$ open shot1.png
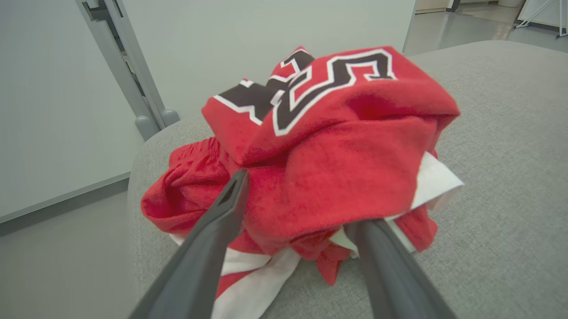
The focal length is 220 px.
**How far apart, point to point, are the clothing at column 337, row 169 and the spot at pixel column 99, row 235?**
approx. 29.6 in

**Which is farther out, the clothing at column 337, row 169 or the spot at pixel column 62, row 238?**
the spot at pixel column 62, row 238

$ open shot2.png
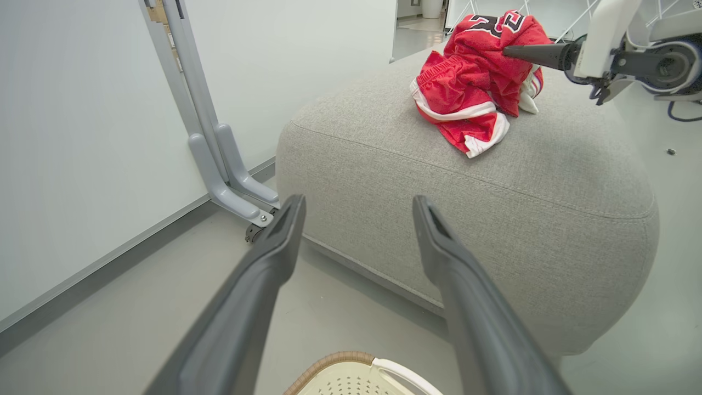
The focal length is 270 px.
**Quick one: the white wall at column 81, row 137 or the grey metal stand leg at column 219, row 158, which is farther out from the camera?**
the grey metal stand leg

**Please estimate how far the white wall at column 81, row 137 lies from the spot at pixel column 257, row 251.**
approx. 22.8 in

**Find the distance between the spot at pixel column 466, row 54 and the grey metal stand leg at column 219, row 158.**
approx. 23.5 in

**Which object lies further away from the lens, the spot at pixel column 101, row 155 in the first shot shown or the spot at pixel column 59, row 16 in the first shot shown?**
the spot at pixel column 101, row 155 in the first shot shown

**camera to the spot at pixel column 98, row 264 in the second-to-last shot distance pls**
approx. 20.8 in

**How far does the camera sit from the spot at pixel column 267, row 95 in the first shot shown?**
approx. 5.0 in

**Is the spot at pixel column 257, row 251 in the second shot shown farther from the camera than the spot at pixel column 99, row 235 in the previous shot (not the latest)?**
no

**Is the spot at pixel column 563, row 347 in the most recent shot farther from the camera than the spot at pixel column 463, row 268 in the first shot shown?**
yes

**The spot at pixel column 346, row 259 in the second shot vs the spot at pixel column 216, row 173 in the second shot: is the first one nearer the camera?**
yes

